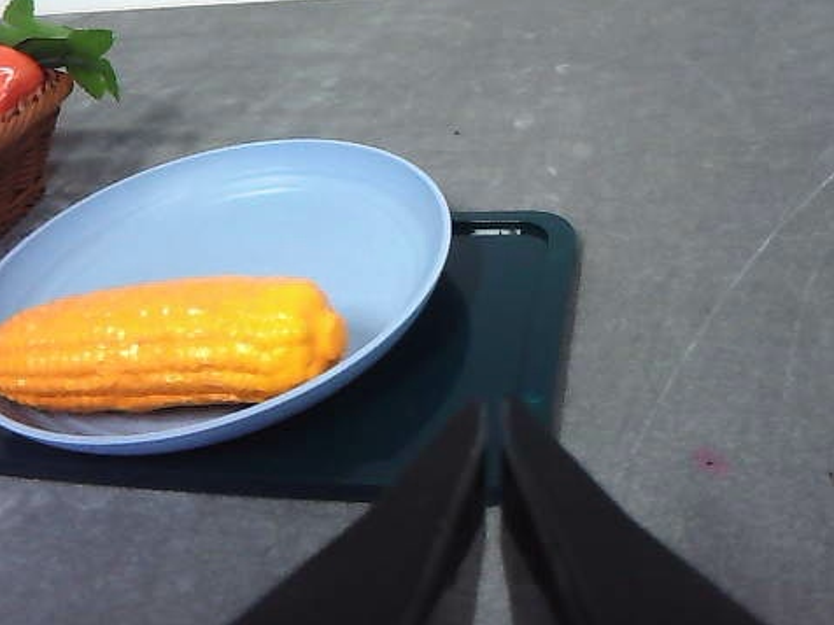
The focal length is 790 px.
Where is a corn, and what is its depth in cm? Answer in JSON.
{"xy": [219, 338], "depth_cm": 26.4}
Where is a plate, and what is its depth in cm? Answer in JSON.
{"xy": [344, 216], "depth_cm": 39.0}
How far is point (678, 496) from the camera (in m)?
0.246
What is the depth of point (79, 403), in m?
0.277
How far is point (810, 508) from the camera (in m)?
0.238
